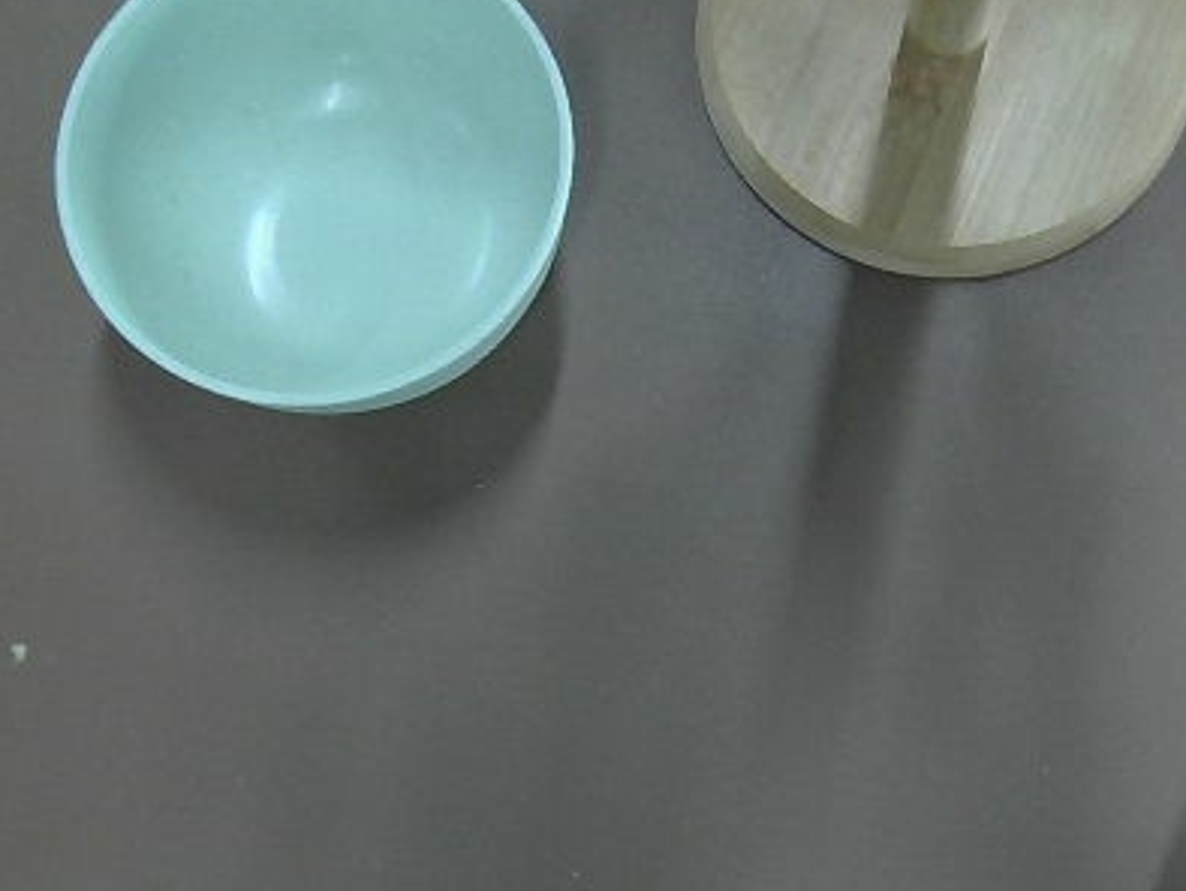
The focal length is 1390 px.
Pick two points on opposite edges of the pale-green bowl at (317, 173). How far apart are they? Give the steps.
Real span ≈ 13.4 cm
Opposite edges: (55, 174), (573, 174)
Span in the image = 573 - 55 = 518 px
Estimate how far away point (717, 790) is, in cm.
39.1
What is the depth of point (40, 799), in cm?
39.5
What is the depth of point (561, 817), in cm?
39.1
